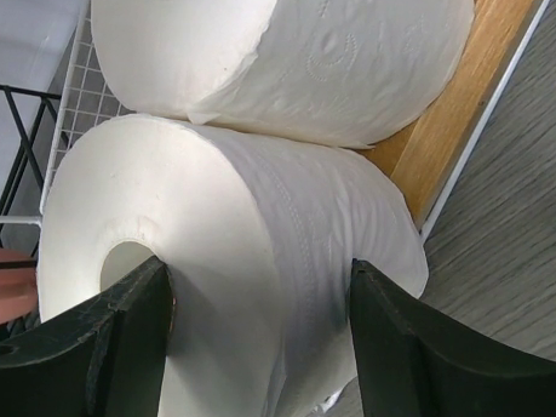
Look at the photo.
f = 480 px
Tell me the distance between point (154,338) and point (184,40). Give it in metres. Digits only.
0.083
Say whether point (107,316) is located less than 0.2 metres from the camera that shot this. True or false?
true
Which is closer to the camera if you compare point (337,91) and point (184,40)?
point (184,40)
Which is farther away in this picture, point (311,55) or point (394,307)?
point (311,55)
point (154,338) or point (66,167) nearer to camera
point (154,338)
